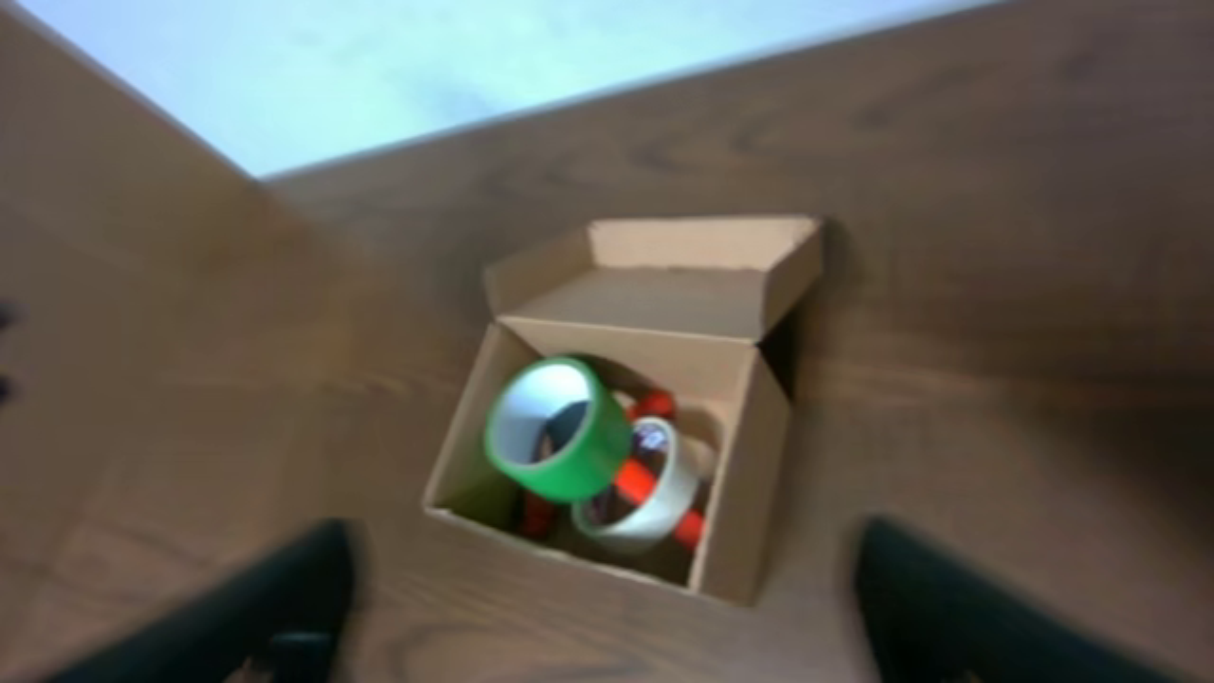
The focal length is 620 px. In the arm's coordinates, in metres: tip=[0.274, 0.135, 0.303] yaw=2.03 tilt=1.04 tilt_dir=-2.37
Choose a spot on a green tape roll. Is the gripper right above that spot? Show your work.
Green tape roll: at (558, 382)
Where the gripper would land: (869, 663)
Offset right in the image ≈ -0.155 m
Offset up in the image ≈ 0.169 m
Image right, in the arm's axes = (cos(yaw), sin(yaw)) = (cos(2.03), sin(2.03)) = (-0.443, 0.896)
Image up, in the arm's axes = (-sin(yaw), cos(yaw)) = (-0.896, -0.443)
Move = offset right · image right + offset up · image up = -0.155 · (-0.443, 0.896) + 0.169 · (-0.896, -0.443) = (-0.083, -0.214) m
New position = tip + move = (0.274, 0.135) + (-0.083, -0.214) = (0.191, -0.079) m
Length of the move = √((-0.083)² + (-0.214)²) = 0.230 m
Lined up (within 0.02 m)? 0.230 ≥ 0.02, so no
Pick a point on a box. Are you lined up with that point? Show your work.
Box: at (655, 295)
Where the gripper would land: (869, 663)
Offset right in the image ≈ -0.089 m
Offset up in the image ≈ 0.231 m
Image right, in the arm's axes = (cos(yaw), sin(yaw)) = (cos(2.03), sin(2.03)) = (-0.443, 0.896)
Image up, in the arm's axes = (-sin(yaw), cos(yaw)) = (-0.896, -0.443)
Move = offset right · image right + offset up · image up = -0.089 · (-0.443, 0.896) + 0.231 · (-0.896, -0.443) = (-0.168, -0.182) m
New position = tip + move = (0.274, 0.135) + (-0.168, -0.182) = (0.106, -0.047) m
Length of the move = √((-0.168)² + (-0.182)²) = 0.248 m
Lined up (within 0.02 m)? 0.248 ≥ 0.02, so no
